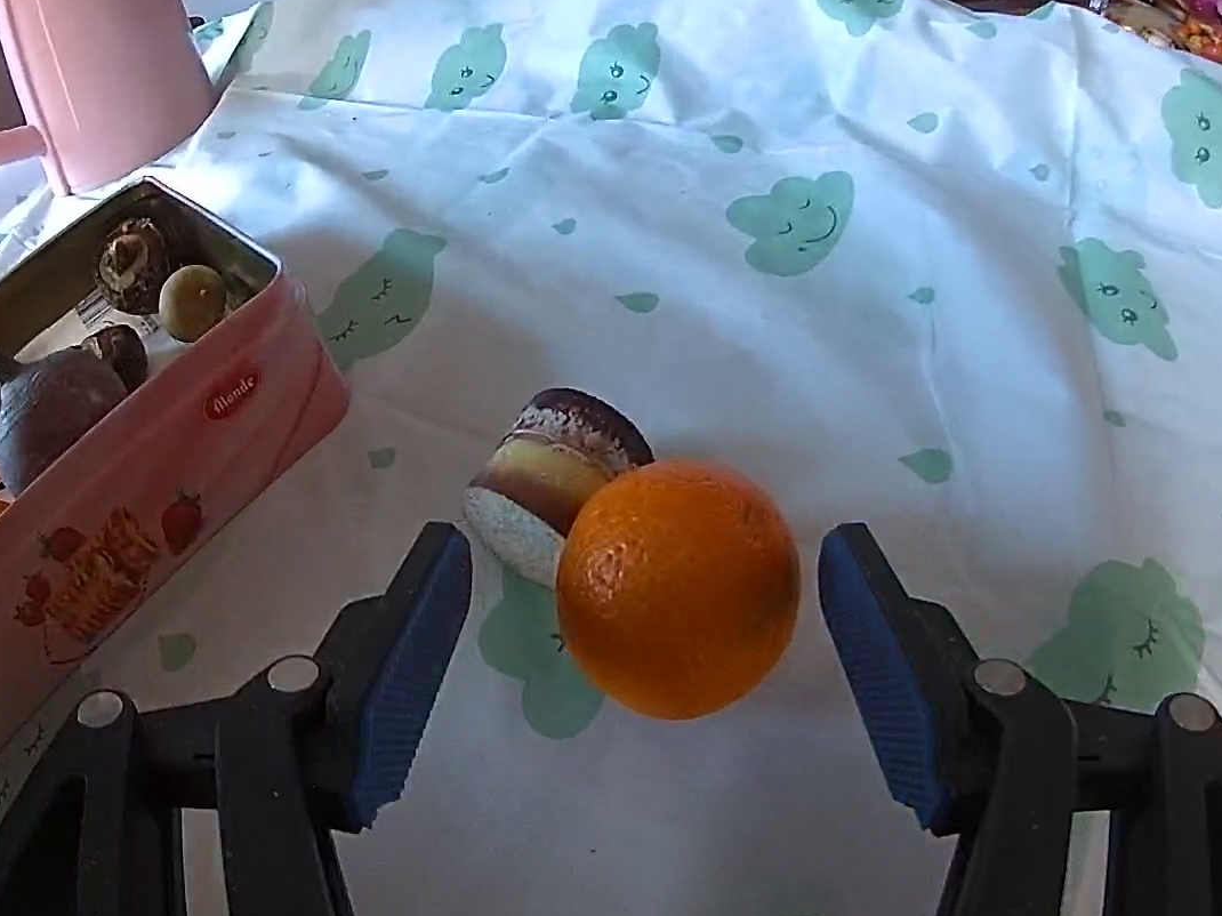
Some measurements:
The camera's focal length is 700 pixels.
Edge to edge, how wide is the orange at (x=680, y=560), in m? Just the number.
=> 0.042
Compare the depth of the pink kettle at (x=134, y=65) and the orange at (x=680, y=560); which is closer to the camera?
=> orange
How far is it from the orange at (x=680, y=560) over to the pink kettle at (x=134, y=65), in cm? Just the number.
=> 45.1
